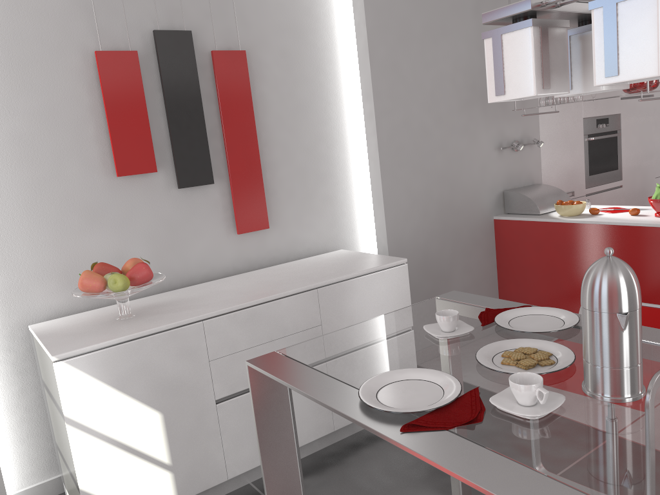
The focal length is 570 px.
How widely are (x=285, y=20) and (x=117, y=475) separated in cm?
255

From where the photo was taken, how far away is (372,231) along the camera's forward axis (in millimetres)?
3857

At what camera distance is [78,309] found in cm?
282

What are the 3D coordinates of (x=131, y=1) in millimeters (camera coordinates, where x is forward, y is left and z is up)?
(2850, 988, 1226)

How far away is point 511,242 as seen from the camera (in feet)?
13.6

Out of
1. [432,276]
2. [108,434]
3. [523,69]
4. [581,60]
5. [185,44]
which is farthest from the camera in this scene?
[432,276]

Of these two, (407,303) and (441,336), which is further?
(407,303)

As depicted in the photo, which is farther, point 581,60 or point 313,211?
point 313,211

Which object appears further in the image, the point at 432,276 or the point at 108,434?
the point at 432,276

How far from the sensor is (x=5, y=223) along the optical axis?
8.57 ft

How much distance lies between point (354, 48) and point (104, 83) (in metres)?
1.60

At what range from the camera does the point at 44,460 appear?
2.79m

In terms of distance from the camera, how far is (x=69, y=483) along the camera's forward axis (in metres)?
2.48

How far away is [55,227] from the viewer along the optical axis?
2.73 m

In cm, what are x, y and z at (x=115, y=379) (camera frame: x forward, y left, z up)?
(228, 85, -53)

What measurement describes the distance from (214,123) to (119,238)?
0.81m

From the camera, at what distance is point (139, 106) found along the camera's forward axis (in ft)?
9.36

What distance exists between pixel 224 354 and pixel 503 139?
2.75 metres

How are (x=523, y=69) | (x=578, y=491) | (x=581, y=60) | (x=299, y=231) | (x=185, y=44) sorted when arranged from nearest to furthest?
1. (x=578, y=491)
2. (x=523, y=69)
3. (x=581, y=60)
4. (x=185, y=44)
5. (x=299, y=231)

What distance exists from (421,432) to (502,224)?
3357 mm

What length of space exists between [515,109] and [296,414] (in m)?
2.59

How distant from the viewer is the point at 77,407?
220 centimetres

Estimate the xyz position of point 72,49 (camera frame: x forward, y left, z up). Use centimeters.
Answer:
(271, 122, 94)
